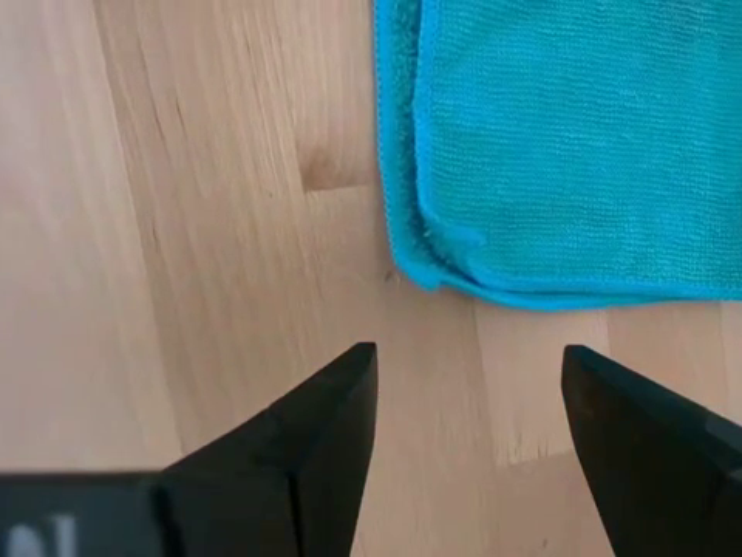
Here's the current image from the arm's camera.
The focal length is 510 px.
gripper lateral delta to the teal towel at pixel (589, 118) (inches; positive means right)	+1.6
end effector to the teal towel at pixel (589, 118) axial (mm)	79
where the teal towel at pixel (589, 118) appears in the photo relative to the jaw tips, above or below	above
